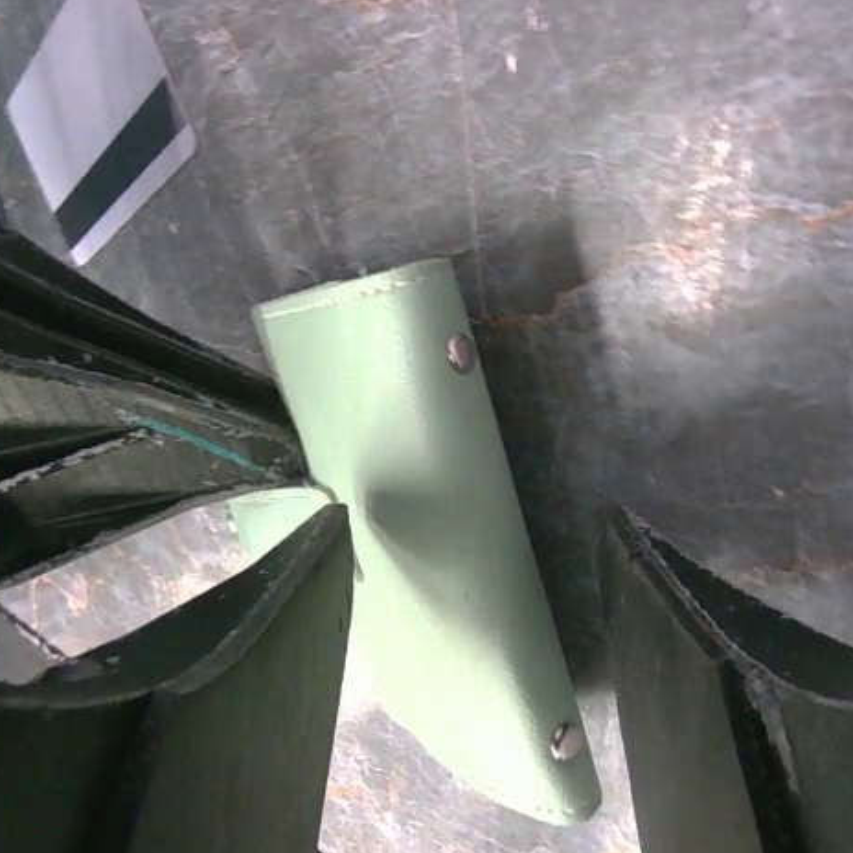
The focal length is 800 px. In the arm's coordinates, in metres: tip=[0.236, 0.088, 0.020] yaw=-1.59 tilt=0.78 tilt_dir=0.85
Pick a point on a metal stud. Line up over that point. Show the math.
Metal stud: pixel (458, 348)
Spot straight below the gripper: (476, 518)
Error right in the image ≈ 0.001 m
Error up in the image ≈ 0.035 m
Image right, in the arm's axes = (cos(yaw), sin(yaw)) = (cos(-1.59), sin(-1.59)) = (-0.019, -1.000)
Image up, in the arm's axes = (-sin(yaw), cos(yaw)) = (1.000, -0.019)
Move = error right · image right + error up · image up = 0.001 · (-0.019, -1.000) + 0.035 · (1.000, -0.019) = (0.035, -0.002) m
Target = tip + move = (0.236, 0.088) + (0.035, -0.002) = (0.271, 0.086) m
Distance to move = √(0.035² + (-0.002)²) = 0.035 m
Lined up to begin with (within 0.02 m)? 0.035 ≥ 0.02, so no
